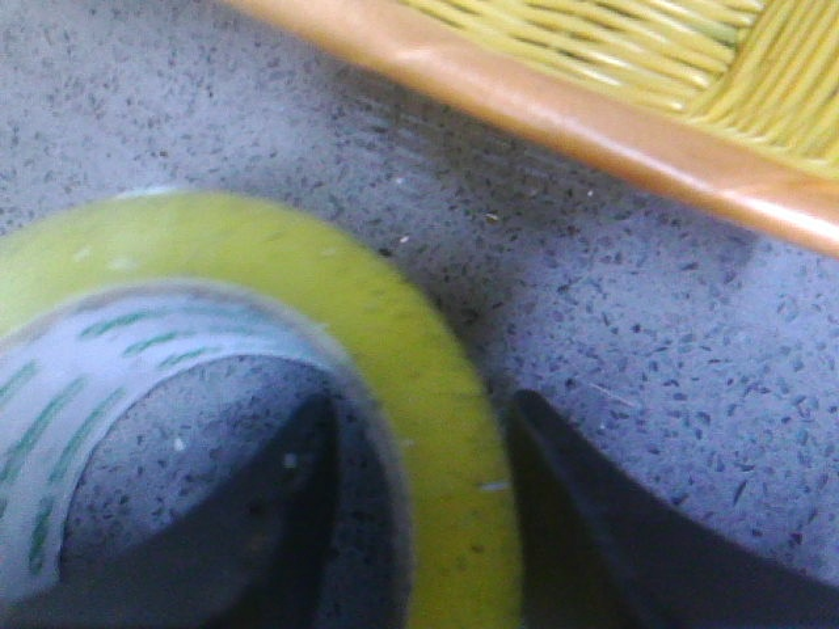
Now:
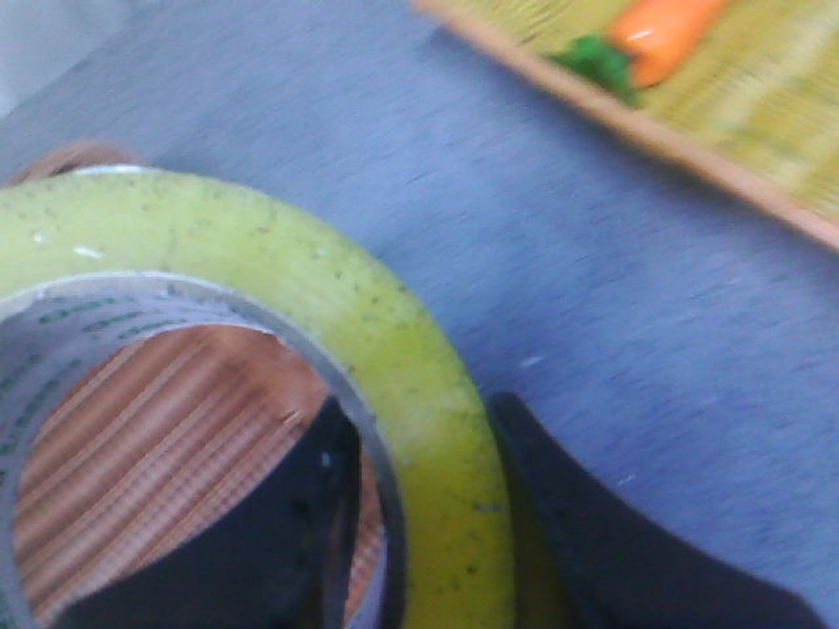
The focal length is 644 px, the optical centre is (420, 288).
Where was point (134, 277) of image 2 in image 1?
moved
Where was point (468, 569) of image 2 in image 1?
moved
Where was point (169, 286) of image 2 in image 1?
moved
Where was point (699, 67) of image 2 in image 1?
out of view
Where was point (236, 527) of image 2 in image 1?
on the gripper
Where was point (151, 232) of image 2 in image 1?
moved
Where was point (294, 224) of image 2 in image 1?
moved
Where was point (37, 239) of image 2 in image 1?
moved
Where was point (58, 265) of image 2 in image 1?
moved
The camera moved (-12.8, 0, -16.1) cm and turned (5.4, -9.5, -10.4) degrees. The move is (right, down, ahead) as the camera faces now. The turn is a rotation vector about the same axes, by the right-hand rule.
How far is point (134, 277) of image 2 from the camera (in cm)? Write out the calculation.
Match in image 1: it moved, so can't triangulate
Depth ≈ 8.7 cm
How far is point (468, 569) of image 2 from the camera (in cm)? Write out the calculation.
Match in image 1: it moved, so can't triangulate
Depth ≈ 8.8 cm
